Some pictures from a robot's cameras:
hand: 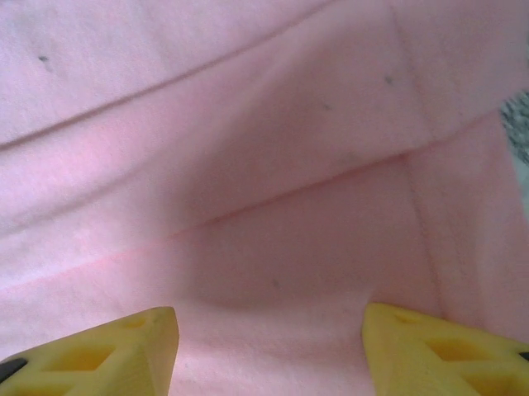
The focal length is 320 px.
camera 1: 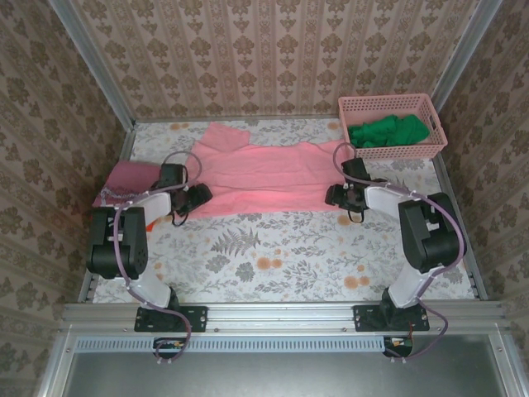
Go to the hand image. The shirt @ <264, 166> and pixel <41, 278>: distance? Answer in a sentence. The Euclidean distance from the shirt @ <264, 166> to pixel <41, 278> measures 99 mm.
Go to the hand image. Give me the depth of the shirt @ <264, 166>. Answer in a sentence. The camera's distance to the shirt @ <264, 166> comes out to 100 mm.
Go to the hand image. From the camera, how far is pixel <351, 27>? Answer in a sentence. From where the picture was taken, pixel <351, 27> is about 92 mm away.
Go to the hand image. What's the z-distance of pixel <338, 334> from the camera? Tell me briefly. The distance from the camera to pixel <338, 334> is 98 mm.
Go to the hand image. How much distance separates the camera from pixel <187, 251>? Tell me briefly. Pixel <187, 251> appears at a camera distance of 108 mm.
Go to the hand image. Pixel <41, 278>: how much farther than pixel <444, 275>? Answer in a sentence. From the camera, pixel <41, 278> is more distant than pixel <444, 275> by 34 mm.
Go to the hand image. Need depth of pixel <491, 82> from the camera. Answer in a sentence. From where the picture was taken, pixel <491, 82> is about 84 mm away.
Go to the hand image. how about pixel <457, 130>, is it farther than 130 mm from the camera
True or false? false
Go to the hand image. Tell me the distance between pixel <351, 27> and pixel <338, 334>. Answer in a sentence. Taking depth into account, pixel <351, 27> and pixel <338, 334> are 91 mm apart.
